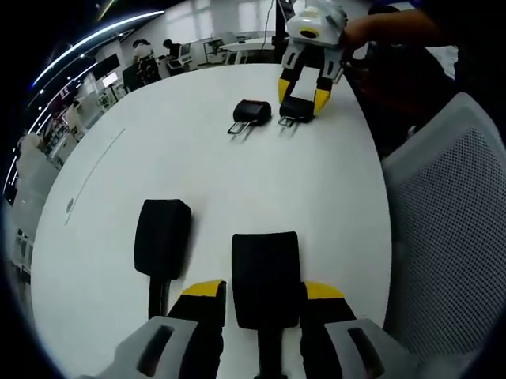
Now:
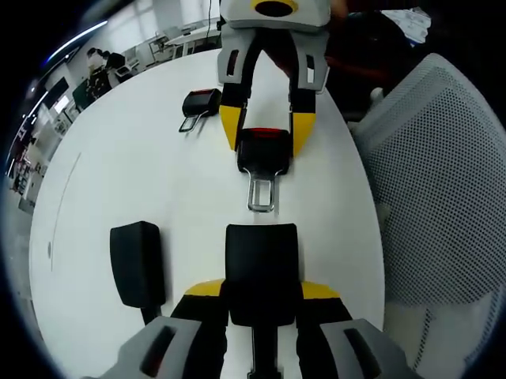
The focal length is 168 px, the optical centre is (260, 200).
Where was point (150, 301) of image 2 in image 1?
[163, 272]
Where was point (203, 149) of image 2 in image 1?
[247, 153]
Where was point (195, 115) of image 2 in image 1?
[244, 122]
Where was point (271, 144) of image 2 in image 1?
moved
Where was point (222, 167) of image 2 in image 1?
[261, 172]
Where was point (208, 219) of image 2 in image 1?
[239, 214]
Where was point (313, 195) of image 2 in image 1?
[338, 213]
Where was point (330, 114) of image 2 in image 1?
[365, 144]
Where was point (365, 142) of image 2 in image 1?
[393, 174]
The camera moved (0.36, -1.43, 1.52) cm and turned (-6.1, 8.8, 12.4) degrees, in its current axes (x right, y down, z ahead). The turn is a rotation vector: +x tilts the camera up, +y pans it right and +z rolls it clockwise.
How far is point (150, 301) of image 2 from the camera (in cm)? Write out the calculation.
Same point in image 1: (163, 272)
Lens distortion: too large to triangulate
Estimated depth ≈ 10.2 cm
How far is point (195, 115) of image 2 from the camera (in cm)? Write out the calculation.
Same point in image 1: (244, 122)
Lens distortion: too large to triangulate
Estimated depth ≈ 19.6 cm
